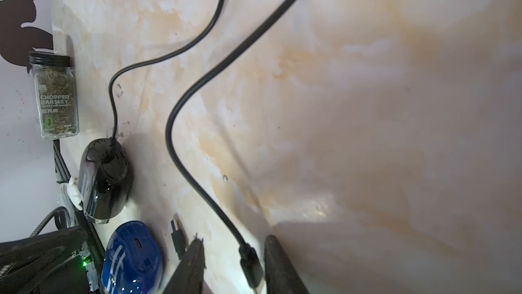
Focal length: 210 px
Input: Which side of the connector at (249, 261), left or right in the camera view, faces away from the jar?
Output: right
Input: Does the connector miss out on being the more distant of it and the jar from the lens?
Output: yes
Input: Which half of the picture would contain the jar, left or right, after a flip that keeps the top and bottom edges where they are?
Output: right
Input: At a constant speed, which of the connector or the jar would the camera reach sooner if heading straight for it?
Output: the connector
